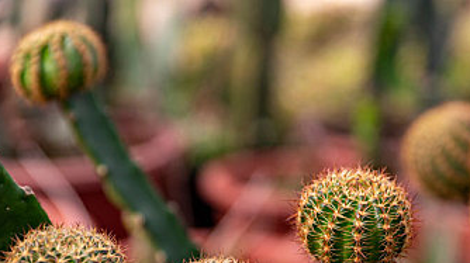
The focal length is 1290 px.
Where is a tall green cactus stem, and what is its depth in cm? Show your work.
Location: (94, 125)
Edges: (35, 33), (182, 260)
Span in pixels = √((182 − 35)² + (260 − 33)²) = 270 px
Physical span ≈ 12.3 cm
Distance from the camera = focal length × physical span ÷ span in pixels = 1290 × 12.3 ÷ 270 = 58.8 cm
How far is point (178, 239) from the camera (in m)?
0.59
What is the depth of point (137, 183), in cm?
60.8
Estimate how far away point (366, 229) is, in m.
0.44
